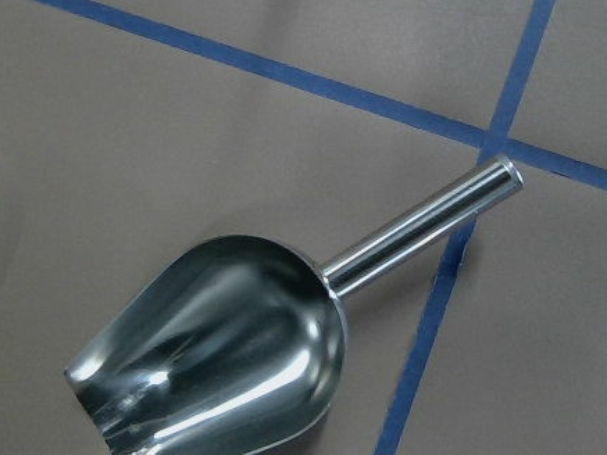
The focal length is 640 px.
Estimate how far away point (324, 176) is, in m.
0.334
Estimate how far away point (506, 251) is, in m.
0.325
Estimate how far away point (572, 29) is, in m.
0.330
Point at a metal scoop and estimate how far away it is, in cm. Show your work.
Location: (218, 365)
Endpoints: (97, 426), (521, 182)
Apparent span = √((521 − 97)² + (426 − 182)²) = 489 px
True span ≈ 23.9 cm
Distance = focal length × true span ÷ apparent span = 640 × 23.9 ÷ 489 = 31.3 cm
